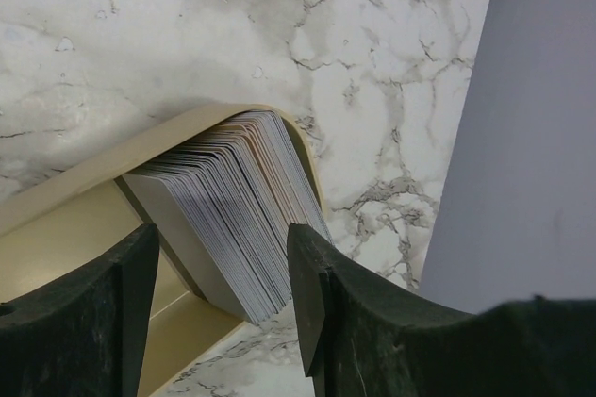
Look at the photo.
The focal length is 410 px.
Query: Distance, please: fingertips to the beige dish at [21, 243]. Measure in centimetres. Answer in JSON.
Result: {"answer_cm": 9.5}
